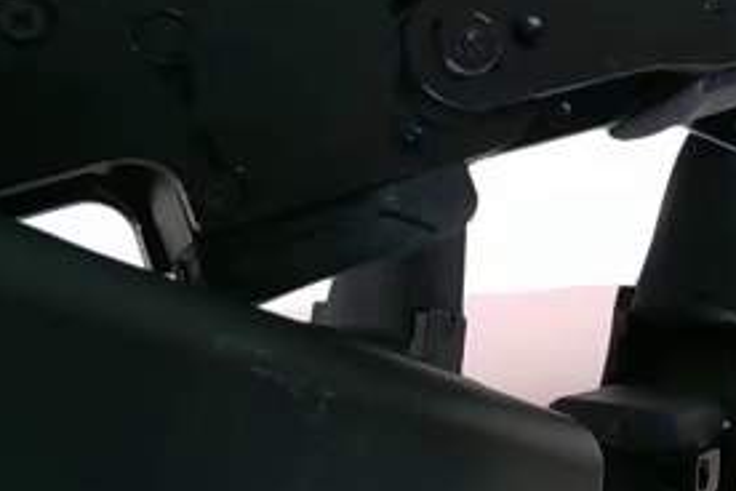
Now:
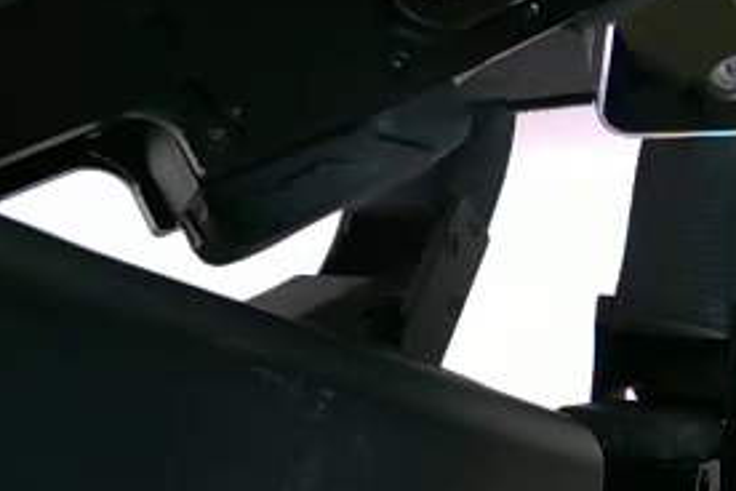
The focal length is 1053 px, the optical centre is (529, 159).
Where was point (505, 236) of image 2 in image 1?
hidden
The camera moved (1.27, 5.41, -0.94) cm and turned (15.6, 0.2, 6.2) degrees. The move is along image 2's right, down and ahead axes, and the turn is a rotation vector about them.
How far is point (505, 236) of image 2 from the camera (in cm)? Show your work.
In image 1: hidden, so can't triangulate
Depth by eye ≈ 33.7 cm
